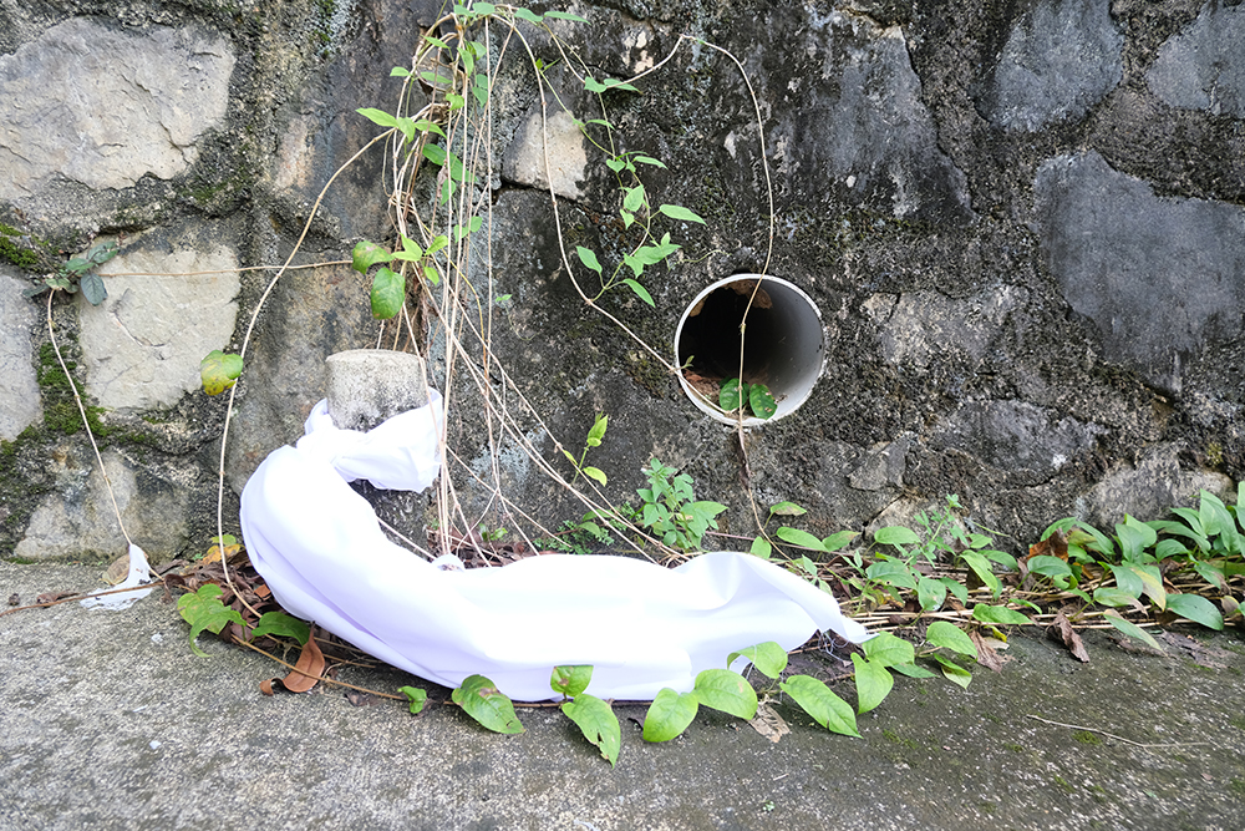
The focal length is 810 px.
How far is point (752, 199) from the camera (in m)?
0.592
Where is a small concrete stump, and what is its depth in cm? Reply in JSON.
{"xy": [367, 409], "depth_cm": 49.7}
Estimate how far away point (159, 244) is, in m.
0.539
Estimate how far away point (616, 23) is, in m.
0.568
